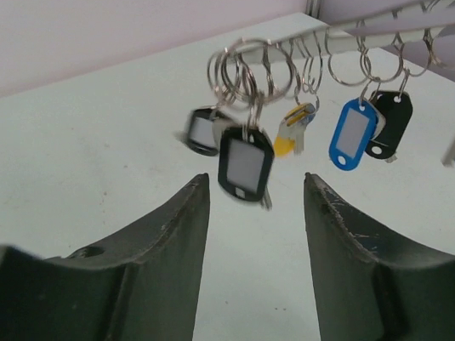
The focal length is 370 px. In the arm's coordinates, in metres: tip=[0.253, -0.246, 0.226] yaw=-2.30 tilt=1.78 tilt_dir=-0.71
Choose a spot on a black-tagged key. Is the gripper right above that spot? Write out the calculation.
Black-tagged key: pixel (245, 163)
Spot straight below the gripper: (257, 184)
Error right in the image ≈ -0.005 m
Error up in the image ≈ 0.002 m
Image right, in the arm's axes = (cos(yaw), sin(yaw)) = (cos(-2.30), sin(-2.30)) = (-0.666, -0.746)
Image up, in the arm's axes = (-sin(yaw), cos(yaw)) = (0.746, -0.666)
Move = error right · image right + error up · image up = -0.005 · (-0.666, -0.746) + 0.002 · (0.746, -0.666) = (0.005, 0.002) m
New position = tip + move = (0.253, -0.246) + (0.005, 0.002) = (0.258, -0.244) m
Length of the move = √(0.005² + 0.002²) = 0.005 m
Lined up (within 0.02 m)? 0.005 < 0.02, so yes
